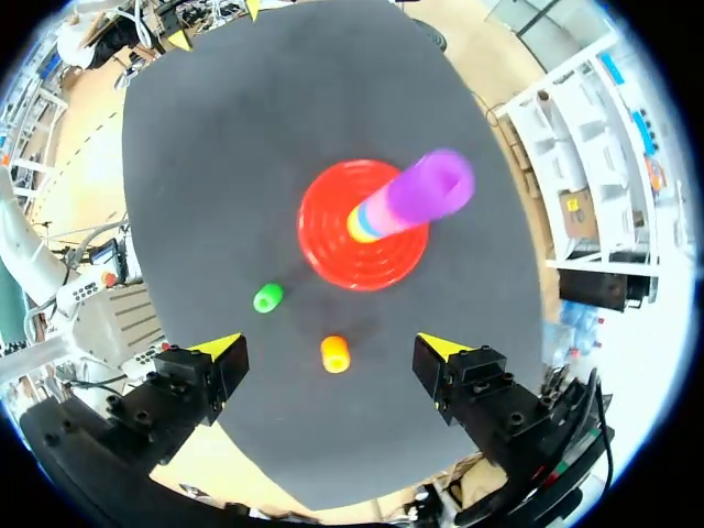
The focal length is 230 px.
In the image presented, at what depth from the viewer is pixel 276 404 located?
299 mm

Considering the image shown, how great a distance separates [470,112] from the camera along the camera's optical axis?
31.4 cm

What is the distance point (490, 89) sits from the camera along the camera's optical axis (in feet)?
3.644

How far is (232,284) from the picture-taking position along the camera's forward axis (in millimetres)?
292

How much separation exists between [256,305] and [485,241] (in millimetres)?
344

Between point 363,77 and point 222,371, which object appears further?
point 363,77

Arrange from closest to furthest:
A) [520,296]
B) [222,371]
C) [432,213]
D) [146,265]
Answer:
[222,371] → [432,213] → [146,265] → [520,296]

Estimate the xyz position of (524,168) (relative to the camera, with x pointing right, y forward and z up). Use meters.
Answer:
(1.290, 1.150, 0.616)

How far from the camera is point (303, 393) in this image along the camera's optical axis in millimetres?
302

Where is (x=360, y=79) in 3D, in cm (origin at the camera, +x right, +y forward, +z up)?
(3.5, 29.8, 29.0)

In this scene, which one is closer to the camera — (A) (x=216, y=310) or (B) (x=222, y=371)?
(B) (x=222, y=371)

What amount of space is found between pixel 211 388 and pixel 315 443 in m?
0.363

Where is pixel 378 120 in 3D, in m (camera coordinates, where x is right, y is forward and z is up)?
(0.060, 0.302, 0.205)

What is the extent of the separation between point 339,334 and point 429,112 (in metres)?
0.374

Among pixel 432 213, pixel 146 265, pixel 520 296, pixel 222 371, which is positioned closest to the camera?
pixel 222 371

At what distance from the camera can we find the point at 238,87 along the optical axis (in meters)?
0.282

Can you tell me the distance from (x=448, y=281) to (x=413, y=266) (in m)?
0.074

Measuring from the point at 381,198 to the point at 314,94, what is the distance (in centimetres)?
25.2

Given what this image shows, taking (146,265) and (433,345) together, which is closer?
(433,345)

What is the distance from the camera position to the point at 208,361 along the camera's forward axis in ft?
0.215

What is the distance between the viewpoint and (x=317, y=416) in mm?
303

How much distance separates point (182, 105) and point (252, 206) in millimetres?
257

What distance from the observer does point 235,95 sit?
28.3 centimetres
